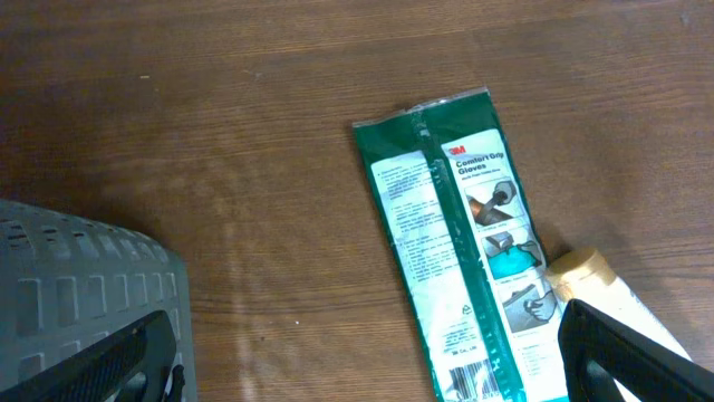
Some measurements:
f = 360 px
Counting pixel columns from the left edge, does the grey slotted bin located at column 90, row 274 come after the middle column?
no
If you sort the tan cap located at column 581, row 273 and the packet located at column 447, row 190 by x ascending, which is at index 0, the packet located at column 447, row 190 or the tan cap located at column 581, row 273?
the packet
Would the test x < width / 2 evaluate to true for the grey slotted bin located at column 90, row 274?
yes
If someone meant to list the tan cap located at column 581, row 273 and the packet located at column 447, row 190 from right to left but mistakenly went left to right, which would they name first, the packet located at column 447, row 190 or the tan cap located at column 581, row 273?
the packet
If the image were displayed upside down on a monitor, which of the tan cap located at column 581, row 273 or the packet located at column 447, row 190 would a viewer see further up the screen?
the tan cap
